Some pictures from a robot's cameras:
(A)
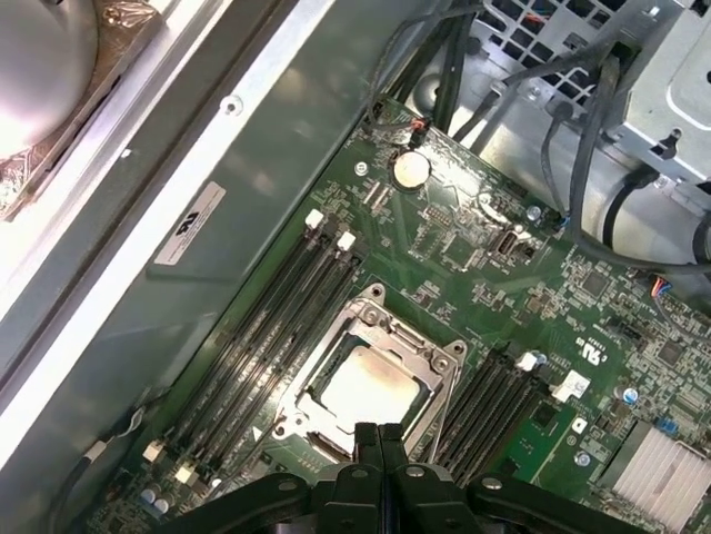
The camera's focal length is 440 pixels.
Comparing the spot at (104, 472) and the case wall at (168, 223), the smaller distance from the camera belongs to the case wall at (168, 223).
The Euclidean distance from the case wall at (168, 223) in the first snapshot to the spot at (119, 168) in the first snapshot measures 1.6 cm.
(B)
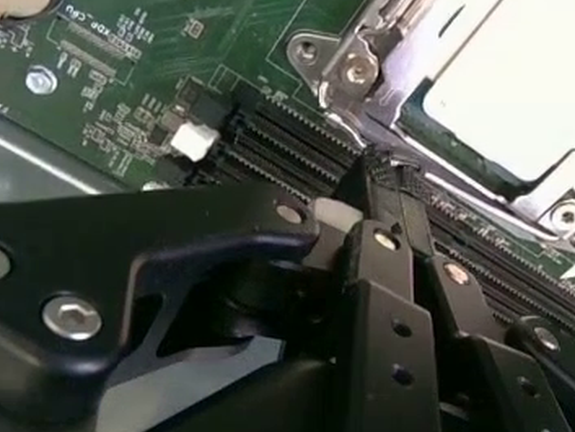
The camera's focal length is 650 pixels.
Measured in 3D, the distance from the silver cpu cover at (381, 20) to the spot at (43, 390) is 11.1 cm.
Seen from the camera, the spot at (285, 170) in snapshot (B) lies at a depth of 17.5 cm.
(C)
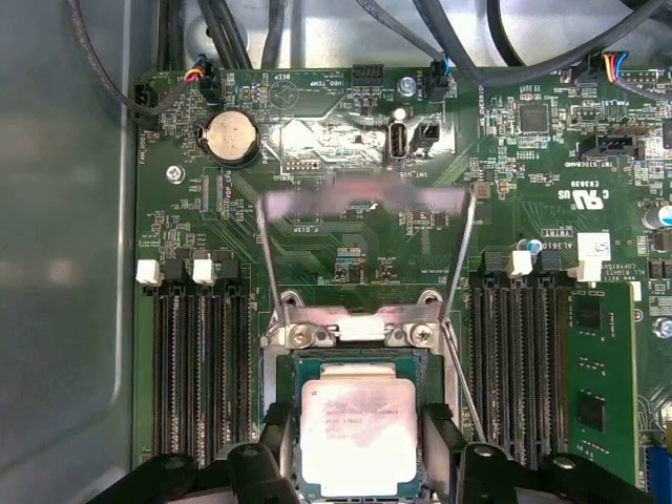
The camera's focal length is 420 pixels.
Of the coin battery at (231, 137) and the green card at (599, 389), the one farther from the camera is the coin battery.
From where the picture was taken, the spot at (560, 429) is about 15.7 cm away.
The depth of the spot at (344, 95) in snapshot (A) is 20.2 cm.
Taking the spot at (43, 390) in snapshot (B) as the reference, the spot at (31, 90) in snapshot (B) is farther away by 10.4 cm.
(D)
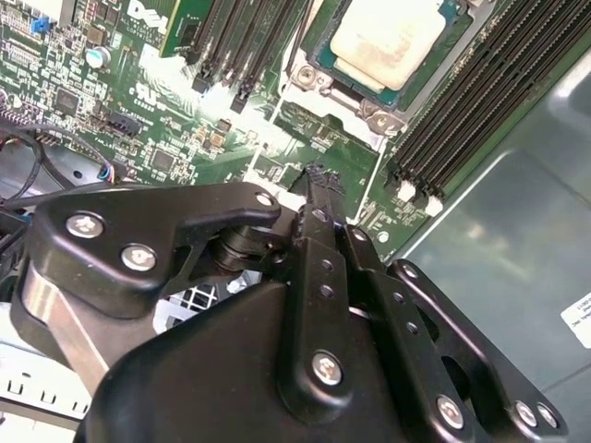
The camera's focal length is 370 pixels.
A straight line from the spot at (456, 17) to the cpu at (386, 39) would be 3.4 cm long.
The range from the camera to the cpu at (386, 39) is 17.1 cm.
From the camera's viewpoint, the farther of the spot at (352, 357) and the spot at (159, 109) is the spot at (159, 109).
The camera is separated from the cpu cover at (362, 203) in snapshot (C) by 16.7 cm.
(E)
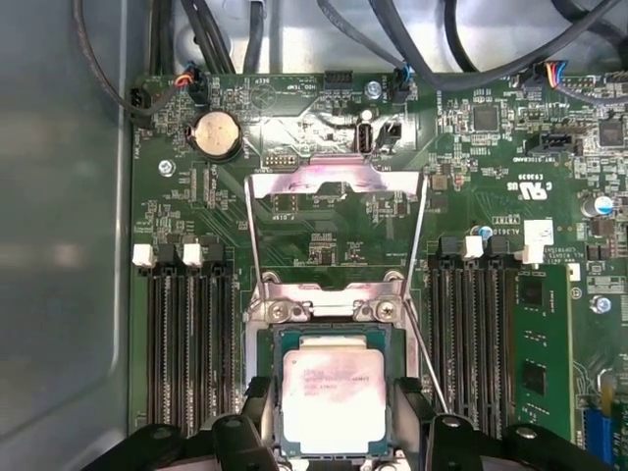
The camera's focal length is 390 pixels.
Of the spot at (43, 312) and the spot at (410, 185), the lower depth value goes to the spot at (43, 312).
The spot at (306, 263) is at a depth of 17.4 cm.
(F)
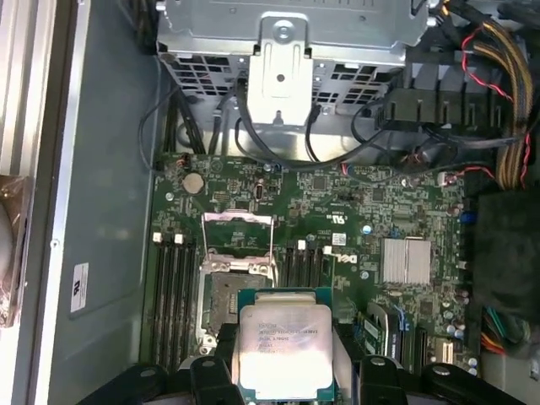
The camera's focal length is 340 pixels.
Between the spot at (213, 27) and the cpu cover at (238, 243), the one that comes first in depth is the spot at (213, 27).
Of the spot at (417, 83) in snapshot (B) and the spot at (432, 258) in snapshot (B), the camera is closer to the spot at (432, 258) in snapshot (B).
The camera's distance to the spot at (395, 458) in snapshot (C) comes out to 15.5 cm.
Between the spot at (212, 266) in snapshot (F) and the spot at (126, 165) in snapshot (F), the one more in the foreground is the spot at (126, 165) in snapshot (F).
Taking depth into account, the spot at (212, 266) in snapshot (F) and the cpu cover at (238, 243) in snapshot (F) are 3.3 cm apart.
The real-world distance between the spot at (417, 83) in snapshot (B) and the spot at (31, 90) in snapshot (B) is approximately 9.9 cm.
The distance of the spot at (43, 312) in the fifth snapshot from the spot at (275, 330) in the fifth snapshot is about 8.5 cm.
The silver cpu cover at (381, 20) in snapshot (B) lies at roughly 14.6 cm from the camera.
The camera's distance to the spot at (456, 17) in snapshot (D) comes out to 16.9 cm.
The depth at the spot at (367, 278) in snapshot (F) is 32.2 cm.
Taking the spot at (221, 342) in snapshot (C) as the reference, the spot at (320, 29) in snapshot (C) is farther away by 2.5 cm.
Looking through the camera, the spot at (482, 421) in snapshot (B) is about 8.7 cm away.
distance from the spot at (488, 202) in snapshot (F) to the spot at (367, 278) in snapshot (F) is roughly 12.5 cm
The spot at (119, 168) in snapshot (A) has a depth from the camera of 9.7 cm.
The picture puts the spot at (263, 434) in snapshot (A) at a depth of 24.3 cm.
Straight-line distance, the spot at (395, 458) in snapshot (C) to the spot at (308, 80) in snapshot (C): 15.2 cm.
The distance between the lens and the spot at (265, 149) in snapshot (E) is 17.7 cm.
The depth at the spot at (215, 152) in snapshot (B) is 16.5 cm.
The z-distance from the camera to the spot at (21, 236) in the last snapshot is 34.6 cm.
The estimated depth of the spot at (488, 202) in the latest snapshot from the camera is 28.5 cm.
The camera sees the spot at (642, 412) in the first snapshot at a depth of 24.7 cm.
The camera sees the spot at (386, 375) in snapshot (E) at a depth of 16.4 cm.
